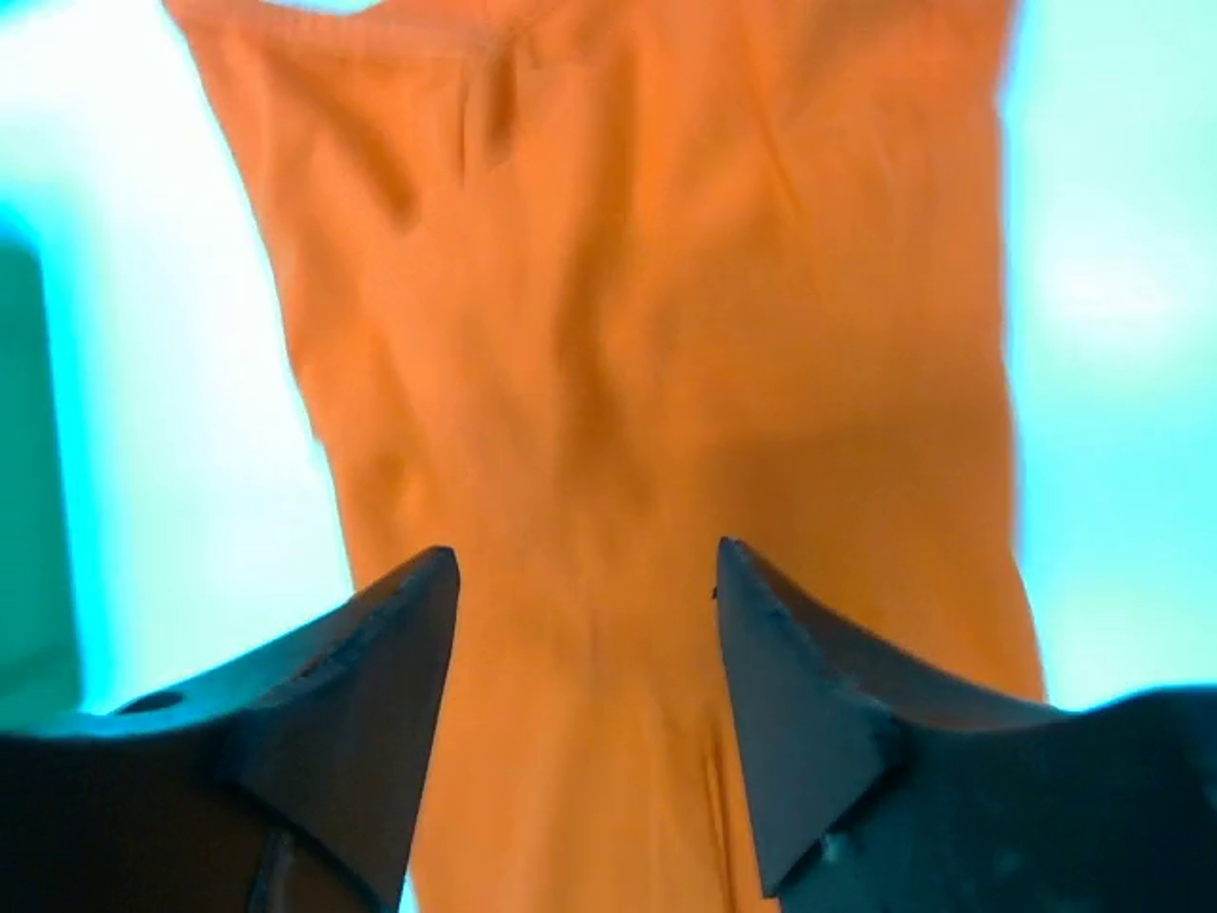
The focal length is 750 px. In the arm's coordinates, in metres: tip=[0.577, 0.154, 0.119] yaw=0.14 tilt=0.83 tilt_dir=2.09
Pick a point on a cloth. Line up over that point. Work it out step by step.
Cloth: pixel (639, 271)
Where the gripper would land: (691, 501)
Error right in the image ≈ -0.013 m
Error up in the image ≈ 0.064 m
Image right, in the arm's axes = (cos(yaw), sin(yaw)) = (cos(0.14), sin(0.14)) = (0.990, 0.140)
Image up, in the arm's axes = (-sin(yaw), cos(yaw)) = (-0.140, 0.990)
Move = error right * image right + error up * image up = -0.013 * (0.990, 0.140) + 0.064 * (-0.140, 0.990) = (-0.022, 0.062) m
Target = tip + move = (0.577, 0.154) + (-0.022, 0.062) = (0.555, 0.216) m
Distance to move = sqrt((-0.022)^2 + 0.062^2) = 0.066 m
Lined up to begin with (within 0.02 m)? 0.066 >= 0.02, so no
